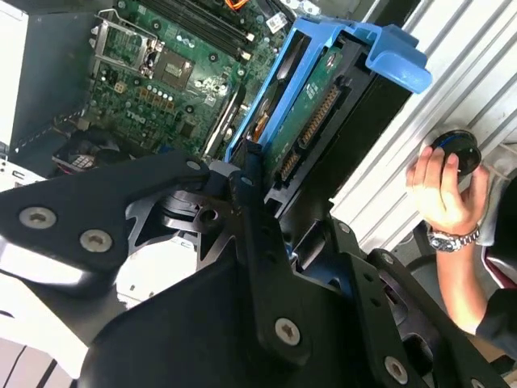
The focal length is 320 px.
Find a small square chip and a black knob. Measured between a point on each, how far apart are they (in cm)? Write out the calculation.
Small square chip: pixel (174, 69), depth ≈ 40.3 cm
Black knob: pixel (458, 141), depth ≈ 41.9 cm
Difference across the image ≈ 38.0 cm
Depth difference = 41.9 − 40.3 = 1.6 cm
Total distance = √(difference across the image² + depth difference²) = √(38.0² + 1.6²) = 38.0 cm
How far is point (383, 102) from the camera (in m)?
0.11
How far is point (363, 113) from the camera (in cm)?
10.8
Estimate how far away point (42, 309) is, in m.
0.06
